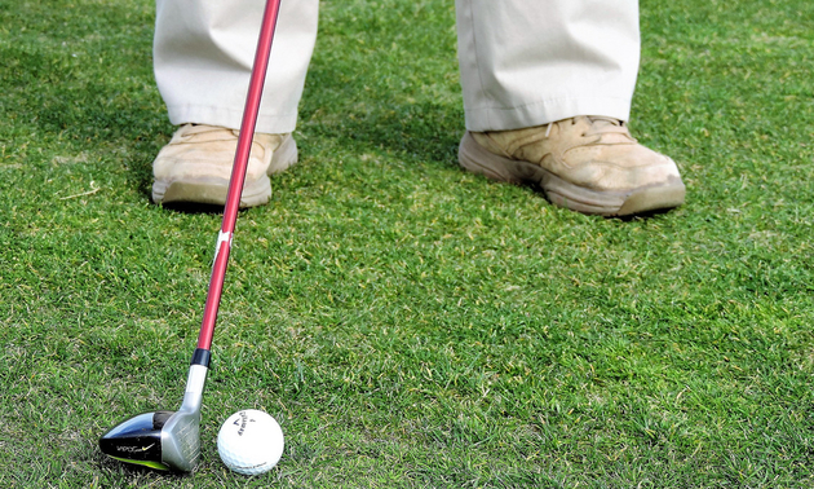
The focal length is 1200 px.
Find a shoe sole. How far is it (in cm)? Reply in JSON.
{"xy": [569, 189], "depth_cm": 113.7}
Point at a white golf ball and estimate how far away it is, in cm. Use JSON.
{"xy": [250, 443], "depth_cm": 78.3}
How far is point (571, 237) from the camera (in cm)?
107.5
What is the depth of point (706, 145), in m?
1.270
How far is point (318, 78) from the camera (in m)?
1.480
